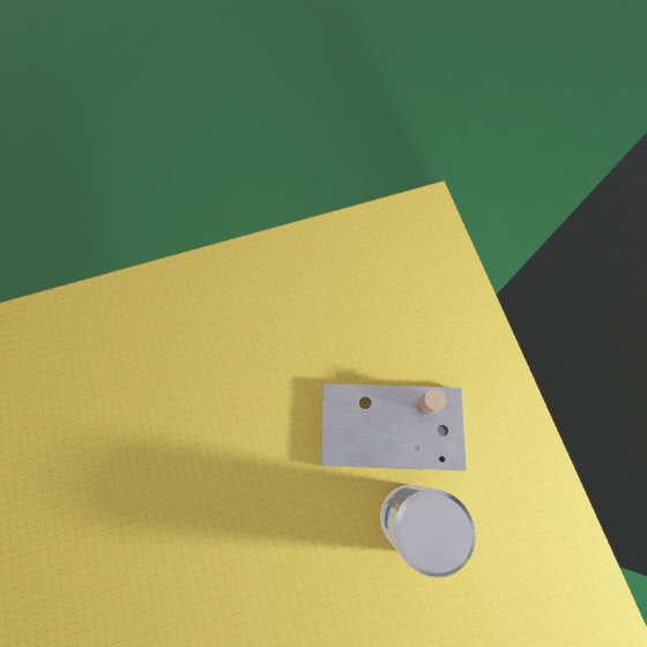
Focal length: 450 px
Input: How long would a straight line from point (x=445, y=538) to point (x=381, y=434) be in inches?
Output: 5.6
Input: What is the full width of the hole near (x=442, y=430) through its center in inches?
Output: 0.5
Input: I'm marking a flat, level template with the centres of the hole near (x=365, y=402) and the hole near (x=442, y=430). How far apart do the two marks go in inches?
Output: 3.5
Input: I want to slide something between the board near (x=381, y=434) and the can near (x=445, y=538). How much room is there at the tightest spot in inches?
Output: 0.6
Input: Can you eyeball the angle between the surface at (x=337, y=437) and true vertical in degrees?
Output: 90
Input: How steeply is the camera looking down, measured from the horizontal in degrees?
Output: 72
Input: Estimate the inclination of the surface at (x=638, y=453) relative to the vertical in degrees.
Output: 0
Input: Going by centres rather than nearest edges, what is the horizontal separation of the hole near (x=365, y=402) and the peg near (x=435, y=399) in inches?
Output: 2.8
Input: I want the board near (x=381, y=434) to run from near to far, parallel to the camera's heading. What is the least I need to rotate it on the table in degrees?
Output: 85
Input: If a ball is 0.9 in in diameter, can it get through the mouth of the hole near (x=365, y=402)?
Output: nope
